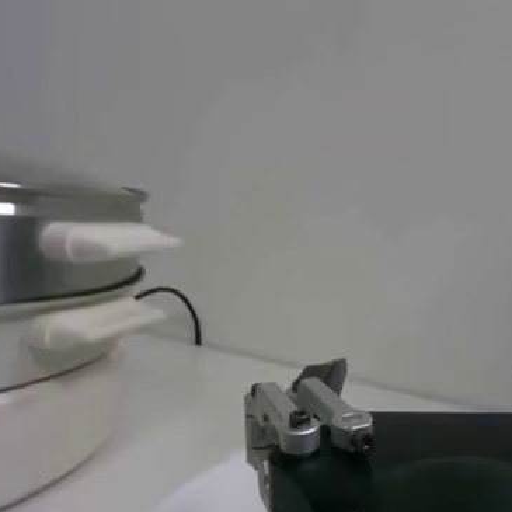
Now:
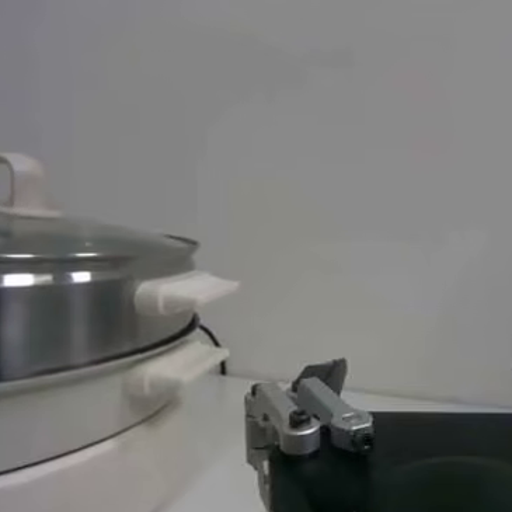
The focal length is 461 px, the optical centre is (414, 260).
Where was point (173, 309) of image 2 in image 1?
[84, 255]
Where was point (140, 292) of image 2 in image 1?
[48, 233]
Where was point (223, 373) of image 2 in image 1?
[198, 345]
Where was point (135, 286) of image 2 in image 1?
[44, 226]
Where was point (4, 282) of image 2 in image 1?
out of view
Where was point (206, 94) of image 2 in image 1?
[202, 53]
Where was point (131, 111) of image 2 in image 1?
[127, 68]
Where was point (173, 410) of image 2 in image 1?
[98, 370]
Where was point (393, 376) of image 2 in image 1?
[370, 364]
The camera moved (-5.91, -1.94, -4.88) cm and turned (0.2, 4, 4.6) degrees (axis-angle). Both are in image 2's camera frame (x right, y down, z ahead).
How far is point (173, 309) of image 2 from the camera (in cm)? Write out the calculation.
Same point in image 1: (84, 255)
Lens distortion: small
With the camera's turn undone = (84, 255) rotated by (-0.2, -4, -4.6) degrees = (33, 286)
Shift in x = 33 - 173 = -140 px
Pixels from centre = 33 - 414 = -381 px
Depth = (focal length · move right - pixels from centre · move ahead) / shift = (461 · (-5.91) - (-381) · (-4.88)) / (-140) = (-2724.51 - 1859.28) / (-140) = -4583.79 / (-140) = 32.7 cm
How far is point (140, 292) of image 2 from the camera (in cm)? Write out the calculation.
Same point in image 1: (48, 233)
Lens distortion: too large to triangulate
Depth by eye ≈ 32.0 cm
